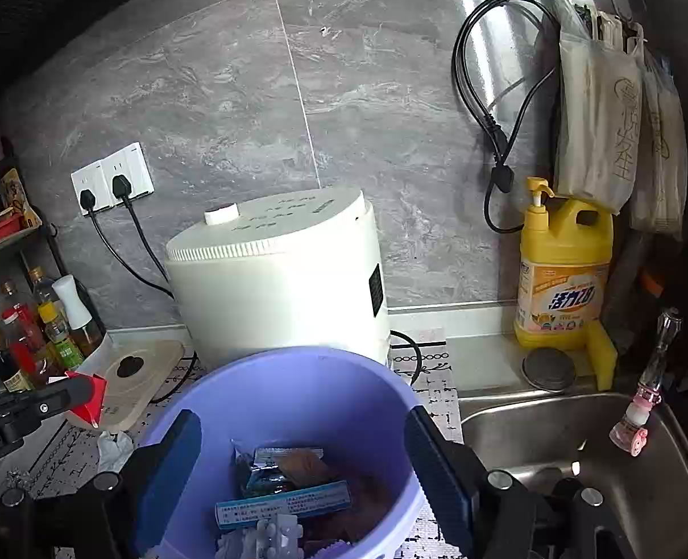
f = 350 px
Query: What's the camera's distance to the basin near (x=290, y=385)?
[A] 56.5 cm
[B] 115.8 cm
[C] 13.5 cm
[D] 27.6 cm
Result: [D]
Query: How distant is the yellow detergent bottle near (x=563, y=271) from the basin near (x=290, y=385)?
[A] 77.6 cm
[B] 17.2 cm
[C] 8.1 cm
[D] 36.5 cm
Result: [D]
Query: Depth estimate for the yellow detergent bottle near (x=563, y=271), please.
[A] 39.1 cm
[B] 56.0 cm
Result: [A]
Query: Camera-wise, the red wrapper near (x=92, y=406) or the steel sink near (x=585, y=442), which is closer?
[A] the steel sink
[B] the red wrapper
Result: [B]
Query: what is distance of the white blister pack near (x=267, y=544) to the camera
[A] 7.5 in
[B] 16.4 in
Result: [A]
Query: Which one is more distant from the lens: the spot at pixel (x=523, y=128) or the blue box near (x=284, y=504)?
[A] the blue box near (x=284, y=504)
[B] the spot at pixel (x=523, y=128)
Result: [B]
